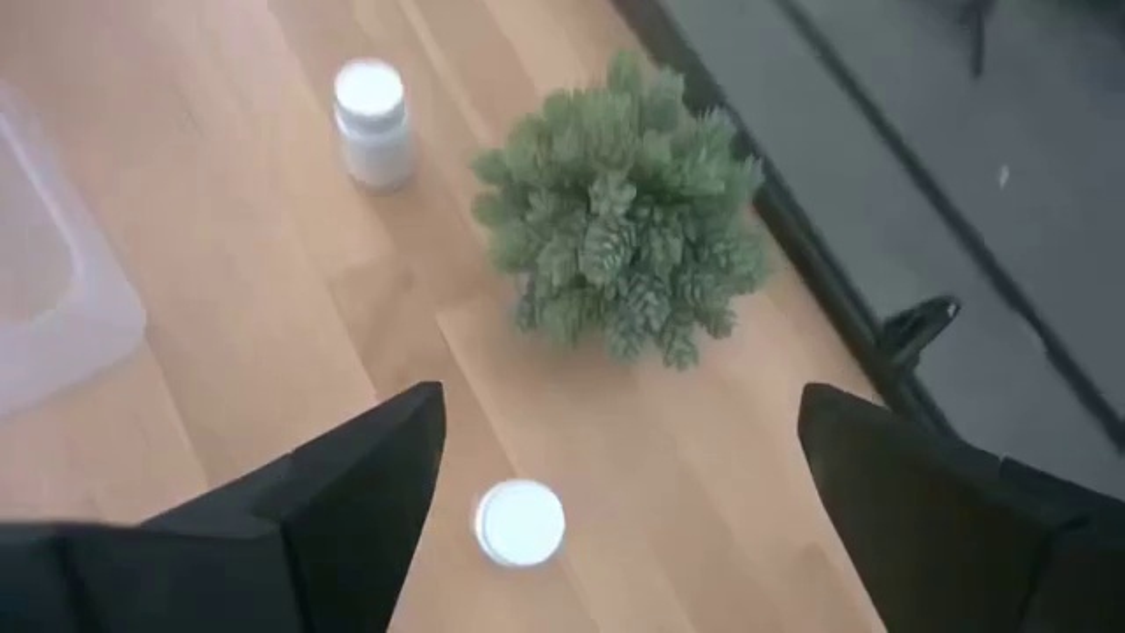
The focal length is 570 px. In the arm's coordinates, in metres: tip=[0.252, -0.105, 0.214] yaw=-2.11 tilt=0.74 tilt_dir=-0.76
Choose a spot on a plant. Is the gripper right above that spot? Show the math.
Plant: pixel (616, 203)
Where the gripper would land: (516, 476)
Gap right in the picture ~ 0.031 m
Gap up in the picture ~ 0.106 m
Picture right, in the arm's axes = (cos(yaw), sin(yaw)) = (cos(-2.11), sin(-2.11)) = (-0.513, -0.858)
Picture up, in the arm's axes = (-sin(yaw), cos(yaw)) = (0.858, -0.513)
Move = gap right * picture right + gap up * picture up = 0.031 * (-0.513, -0.858) + 0.106 * (0.858, -0.513) = (0.075, -0.081) m
New position = tip + move = (0.252, -0.105) + (0.075, -0.081) = (0.327, -0.186) m
Distance to move = sqrt(0.075**2 + (-0.081)**2) = 0.110 m
Lined up (within 0.02 m)? 0.110 >= 0.02, so no
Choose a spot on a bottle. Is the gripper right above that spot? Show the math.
Bottle: pixel (373, 120)
Where the gripper would land: (516, 476)
Gap right in the picture ~ -0.082 m
Gap up in the picture ~ 0.180 m
Picture right, in the arm's axes = (cos(yaw), sin(yaw)) = (cos(-2.11), sin(-2.11)) = (-0.513, -0.858)
Picture up, in the arm's axes = (-sin(yaw), cos(yaw)) = (0.858, -0.513)
Move = gap right * picture right + gap up * picture up = -0.082 * (-0.513, -0.858) + 0.180 * (0.858, -0.513) = (0.197, -0.022) m
New position = tip + move = (0.252, -0.105) + (0.197, -0.022) = (0.449, -0.127) m
Distance to move = sqrt(0.197**2 + (-0.022)**2) = 0.198 m
Lined up (within 0.02 m)? 0.198 >= 0.02, so no
